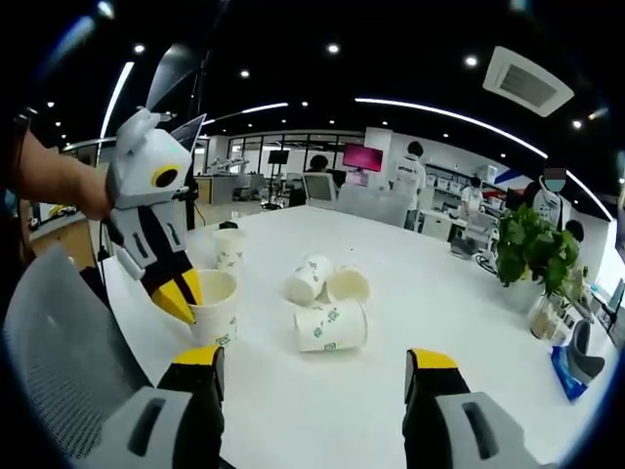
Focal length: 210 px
Relative to the camera, the surface at (400, 258) sits at a depth of 0.6 m.
From where the picture was taken, the surface at (347, 218) is about 1.1 m away.
The segment joining the surface at (318, 196) and the surface at (461, 161) has a length of 4.1 m.
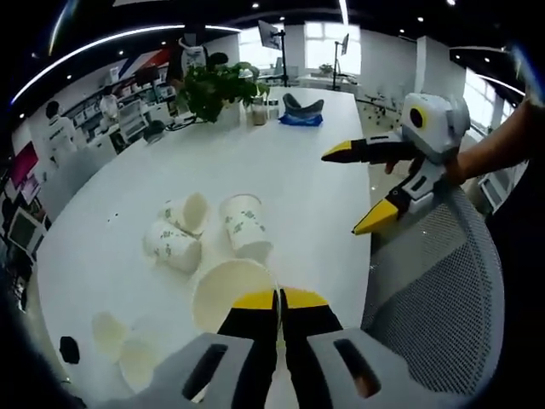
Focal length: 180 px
Relative to the camera, the surface at (258, 187) sits at a depth of 0.4 m.
From where the picture was taken, the surface at (283, 81) is about 1.8 m away.
The segment joining the surface at (232, 336) and the surface at (140, 293) has a length of 0.3 m.
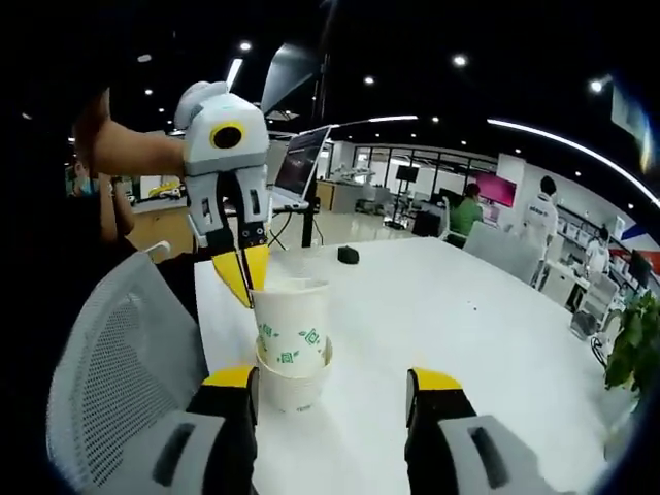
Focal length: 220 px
Relative to the camera, the surface at (331, 210) sits at a depth of 4.9 m.
From where the picture was taken, the surface at (374, 294) is about 0.5 m away.
The segment joining the surface at (444, 174) and the surface at (360, 164) has a length of 2.4 m.
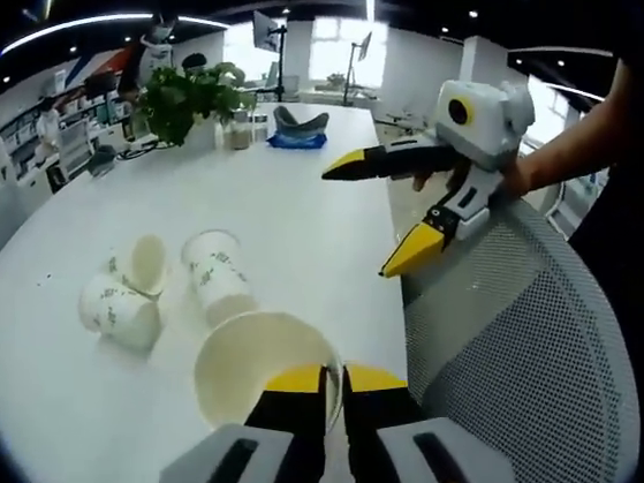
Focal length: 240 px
Relative to the camera, the surface at (211, 341) sits at a depth of 0.1 m.
From where the picture was taken, the surface at (386, 105) is about 4.3 m away.
The segment joining the surface at (386, 105) and the surface at (325, 331) has a length of 5.1 m.
